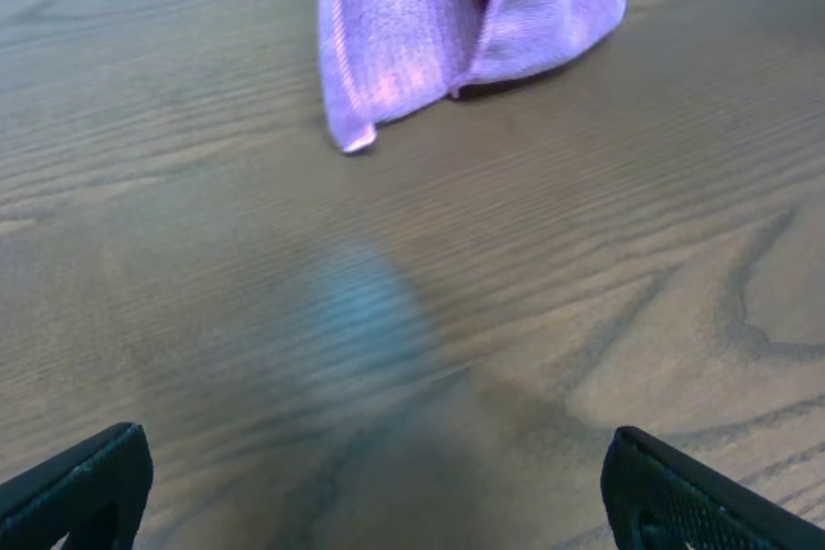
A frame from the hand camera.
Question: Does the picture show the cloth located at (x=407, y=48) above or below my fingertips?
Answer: above

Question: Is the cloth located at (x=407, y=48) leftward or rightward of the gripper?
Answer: right

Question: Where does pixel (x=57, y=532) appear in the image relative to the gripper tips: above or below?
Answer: below

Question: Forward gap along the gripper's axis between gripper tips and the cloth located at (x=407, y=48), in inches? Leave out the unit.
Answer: 10

